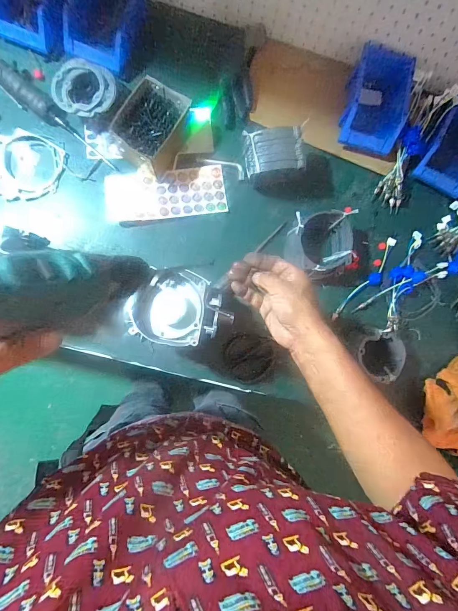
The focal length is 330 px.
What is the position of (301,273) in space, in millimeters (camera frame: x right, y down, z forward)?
(98, -44, 442)

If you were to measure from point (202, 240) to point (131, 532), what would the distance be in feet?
1.849

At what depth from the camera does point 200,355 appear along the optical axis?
28.03 inches

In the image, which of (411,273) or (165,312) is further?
(411,273)

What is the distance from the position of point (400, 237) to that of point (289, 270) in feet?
1.406

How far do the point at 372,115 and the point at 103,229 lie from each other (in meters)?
0.612

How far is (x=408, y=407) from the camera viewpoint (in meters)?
0.760

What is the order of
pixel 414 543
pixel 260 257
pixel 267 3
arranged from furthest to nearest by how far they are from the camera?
pixel 267 3
pixel 260 257
pixel 414 543

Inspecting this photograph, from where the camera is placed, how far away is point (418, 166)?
0.700 metres

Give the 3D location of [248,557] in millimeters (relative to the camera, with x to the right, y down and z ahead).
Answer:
(11, 150, 195)

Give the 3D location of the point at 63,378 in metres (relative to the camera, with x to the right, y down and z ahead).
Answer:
(-0.699, 0.309, 1.381)

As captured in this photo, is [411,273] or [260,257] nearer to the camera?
[260,257]

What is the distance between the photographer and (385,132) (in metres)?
0.686

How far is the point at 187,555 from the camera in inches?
7.70

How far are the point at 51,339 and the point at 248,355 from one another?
19.54 inches

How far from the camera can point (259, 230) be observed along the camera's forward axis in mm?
715

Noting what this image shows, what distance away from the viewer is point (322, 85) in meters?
0.715

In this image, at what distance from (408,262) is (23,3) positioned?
928 millimetres

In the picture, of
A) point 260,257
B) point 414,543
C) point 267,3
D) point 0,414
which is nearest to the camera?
point 414,543

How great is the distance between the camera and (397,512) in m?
0.325

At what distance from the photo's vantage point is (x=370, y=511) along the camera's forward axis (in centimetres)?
26.6

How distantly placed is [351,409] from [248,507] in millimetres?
185
